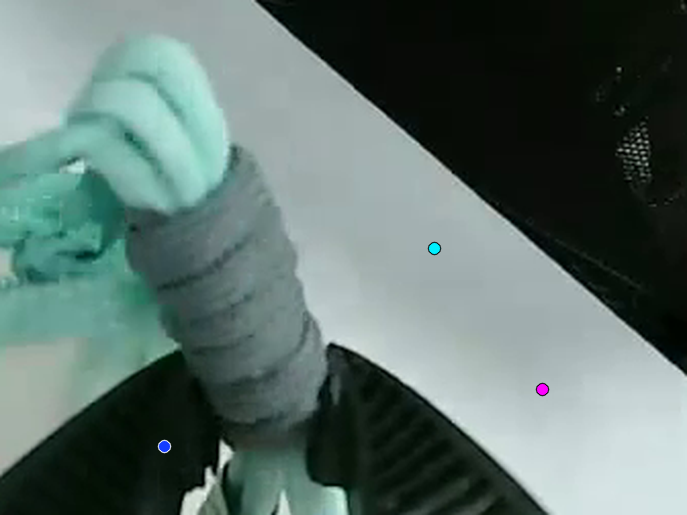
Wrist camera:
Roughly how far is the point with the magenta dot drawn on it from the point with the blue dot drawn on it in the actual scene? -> 31.6 cm.
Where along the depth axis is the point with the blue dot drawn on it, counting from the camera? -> 11.1 cm.
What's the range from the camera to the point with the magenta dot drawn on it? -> 40.5 cm.
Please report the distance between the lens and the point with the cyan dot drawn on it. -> 41.8 cm.
